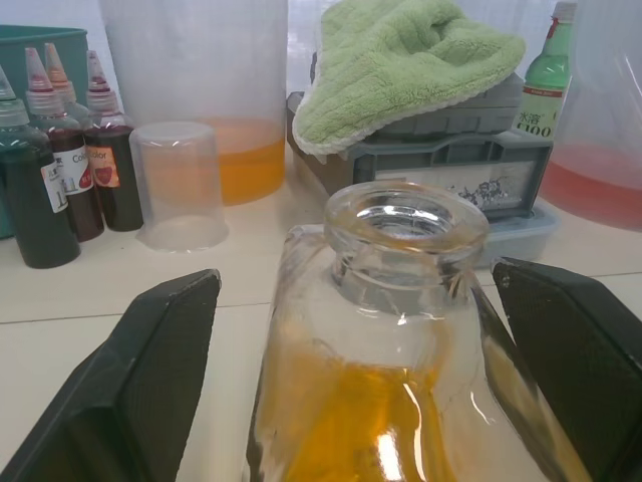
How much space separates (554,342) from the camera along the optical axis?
7.0cm

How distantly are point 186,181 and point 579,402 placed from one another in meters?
0.270

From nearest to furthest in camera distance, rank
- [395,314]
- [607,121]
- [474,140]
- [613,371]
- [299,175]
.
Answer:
[613,371] → [395,314] → [474,140] → [607,121] → [299,175]

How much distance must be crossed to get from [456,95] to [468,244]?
0.184 metres

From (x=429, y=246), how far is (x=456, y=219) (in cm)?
1.8

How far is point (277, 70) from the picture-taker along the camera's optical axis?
0.366m

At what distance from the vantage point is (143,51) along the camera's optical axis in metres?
0.314

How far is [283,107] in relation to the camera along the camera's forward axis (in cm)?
39.0

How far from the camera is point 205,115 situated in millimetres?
338

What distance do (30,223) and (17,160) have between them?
4.3 centimetres

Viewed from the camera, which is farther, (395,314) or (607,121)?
(607,121)

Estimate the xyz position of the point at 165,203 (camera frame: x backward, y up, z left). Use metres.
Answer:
(-0.288, 0.027, 0.114)

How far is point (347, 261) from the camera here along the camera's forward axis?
89mm

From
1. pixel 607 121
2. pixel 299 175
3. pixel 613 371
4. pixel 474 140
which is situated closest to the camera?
pixel 613 371

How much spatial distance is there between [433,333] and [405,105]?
0.190 metres

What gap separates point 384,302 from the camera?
0.294ft

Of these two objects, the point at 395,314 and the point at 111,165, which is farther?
the point at 111,165

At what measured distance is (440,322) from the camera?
9.0 centimetres

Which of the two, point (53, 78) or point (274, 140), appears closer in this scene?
point (53, 78)

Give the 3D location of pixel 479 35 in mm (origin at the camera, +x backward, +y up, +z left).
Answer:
(-253, 132, -103)

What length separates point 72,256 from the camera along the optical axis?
29.5 cm

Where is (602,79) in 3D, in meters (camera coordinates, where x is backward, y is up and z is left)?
(-0.347, 0.143, -0.250)
